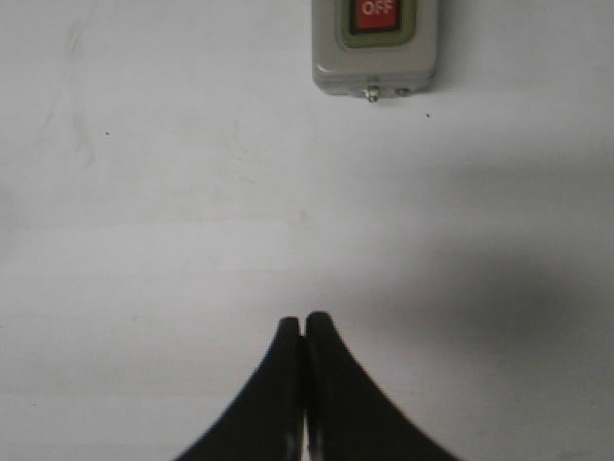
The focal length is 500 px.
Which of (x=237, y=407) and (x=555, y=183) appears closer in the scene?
(x=237, y=407)

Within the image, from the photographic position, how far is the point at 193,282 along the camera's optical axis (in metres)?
0.292

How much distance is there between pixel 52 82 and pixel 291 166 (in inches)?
5.81

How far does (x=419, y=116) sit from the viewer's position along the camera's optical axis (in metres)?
0.277

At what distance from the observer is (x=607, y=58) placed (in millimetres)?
268

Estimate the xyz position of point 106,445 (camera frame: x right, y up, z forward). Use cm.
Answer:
(-12.0, -12.9, 30.3)

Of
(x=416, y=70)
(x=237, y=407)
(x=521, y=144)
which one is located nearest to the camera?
(x=237, y=407)

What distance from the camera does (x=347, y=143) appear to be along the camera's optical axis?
0.281 metres

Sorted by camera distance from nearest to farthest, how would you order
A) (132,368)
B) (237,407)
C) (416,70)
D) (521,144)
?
1. (237,407)
2. (416,70)
3. (521,144)
4. (132,368)

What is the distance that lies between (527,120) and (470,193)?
49 millimetres

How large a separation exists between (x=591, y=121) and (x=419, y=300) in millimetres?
133

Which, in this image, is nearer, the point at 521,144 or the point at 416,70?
the point at 416,70

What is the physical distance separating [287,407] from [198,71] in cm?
24.4

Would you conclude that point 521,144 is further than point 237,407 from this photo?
Yes

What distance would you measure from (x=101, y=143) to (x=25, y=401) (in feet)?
0.535

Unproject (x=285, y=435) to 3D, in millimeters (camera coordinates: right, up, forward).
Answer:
(-3, -28, 70)

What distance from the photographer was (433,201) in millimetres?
279

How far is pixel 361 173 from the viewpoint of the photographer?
0.281 m

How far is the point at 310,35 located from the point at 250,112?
5.4 centimetres

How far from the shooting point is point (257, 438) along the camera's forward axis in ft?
0.226

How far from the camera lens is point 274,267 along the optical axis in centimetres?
28.9

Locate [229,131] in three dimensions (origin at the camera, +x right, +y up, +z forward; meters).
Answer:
(-0.044, 0.057, 0.284)

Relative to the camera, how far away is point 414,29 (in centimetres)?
22.5
